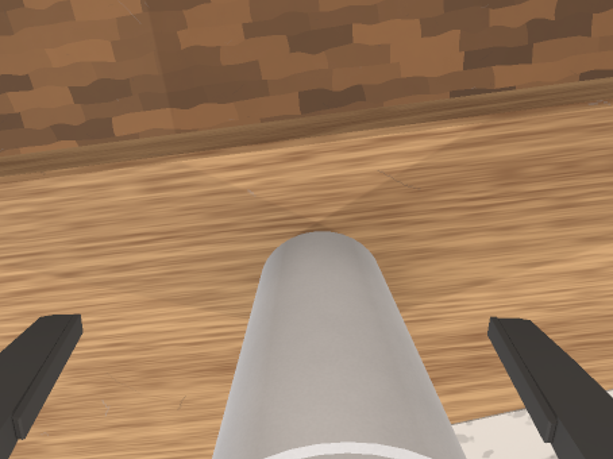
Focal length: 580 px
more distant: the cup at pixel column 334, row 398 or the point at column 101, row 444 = point at column 101, row 444
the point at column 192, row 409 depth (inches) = 10.2
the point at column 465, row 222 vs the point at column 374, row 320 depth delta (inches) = 2.1
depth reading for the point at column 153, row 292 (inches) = 9.1
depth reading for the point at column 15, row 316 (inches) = 9.2
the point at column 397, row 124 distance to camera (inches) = 8.1
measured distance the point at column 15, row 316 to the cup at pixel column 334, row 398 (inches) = 6.3
